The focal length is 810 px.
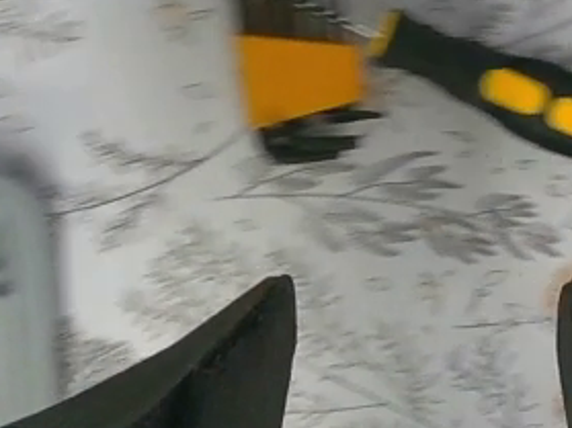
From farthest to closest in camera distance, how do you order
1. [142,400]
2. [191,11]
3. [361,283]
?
1. [361,283]
2. [191,11]
3. [142,400]

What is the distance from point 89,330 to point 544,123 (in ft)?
0.519

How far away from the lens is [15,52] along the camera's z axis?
0.822 feet

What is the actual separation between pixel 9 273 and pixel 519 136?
0.160 m

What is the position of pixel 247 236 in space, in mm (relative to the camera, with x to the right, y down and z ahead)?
(-12, 7, 264)

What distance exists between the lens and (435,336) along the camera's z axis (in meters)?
0.273

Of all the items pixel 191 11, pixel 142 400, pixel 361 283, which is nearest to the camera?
pixel 142 400

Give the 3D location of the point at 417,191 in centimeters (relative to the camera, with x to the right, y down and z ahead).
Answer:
(4.3, -0.7, 26.0)

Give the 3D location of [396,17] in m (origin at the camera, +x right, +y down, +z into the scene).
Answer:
(0.033, -0.059, 0.237)

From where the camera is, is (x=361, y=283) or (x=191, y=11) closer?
(x=191, y=11)

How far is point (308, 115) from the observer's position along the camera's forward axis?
0.249 meters

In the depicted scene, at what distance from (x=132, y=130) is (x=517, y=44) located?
0.404ft

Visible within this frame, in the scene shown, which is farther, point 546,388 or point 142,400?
point 546,388

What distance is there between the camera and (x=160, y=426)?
0.084 m

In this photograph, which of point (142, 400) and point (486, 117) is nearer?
point (142, 400)

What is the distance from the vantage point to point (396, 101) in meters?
0.252

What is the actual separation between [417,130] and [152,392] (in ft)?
0.581

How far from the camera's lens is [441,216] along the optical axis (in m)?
0.262

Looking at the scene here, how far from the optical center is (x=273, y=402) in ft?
0.440

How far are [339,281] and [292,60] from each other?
0.075 m

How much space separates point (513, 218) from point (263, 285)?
0.145 m

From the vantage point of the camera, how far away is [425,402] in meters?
0.279

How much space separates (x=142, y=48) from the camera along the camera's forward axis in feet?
0.818
